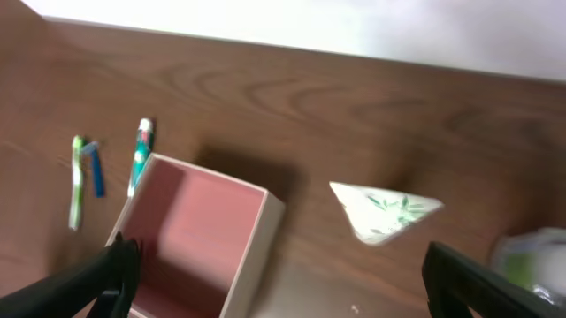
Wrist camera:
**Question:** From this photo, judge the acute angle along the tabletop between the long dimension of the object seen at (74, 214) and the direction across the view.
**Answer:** 80°

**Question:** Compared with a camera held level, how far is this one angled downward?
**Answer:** 66°

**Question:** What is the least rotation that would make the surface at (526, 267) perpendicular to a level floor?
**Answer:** 3°

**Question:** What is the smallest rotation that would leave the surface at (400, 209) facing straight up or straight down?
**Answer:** 75°

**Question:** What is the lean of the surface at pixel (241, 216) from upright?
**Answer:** 89°

